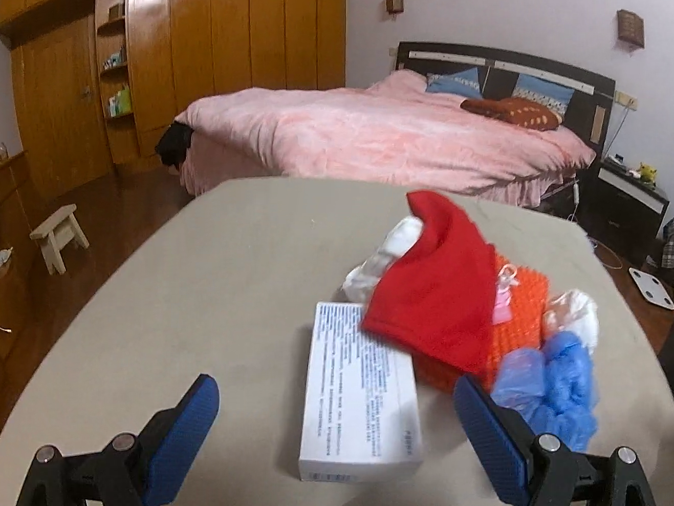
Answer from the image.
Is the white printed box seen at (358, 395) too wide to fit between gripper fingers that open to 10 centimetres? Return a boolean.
False
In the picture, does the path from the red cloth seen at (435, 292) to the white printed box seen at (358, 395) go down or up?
Down.
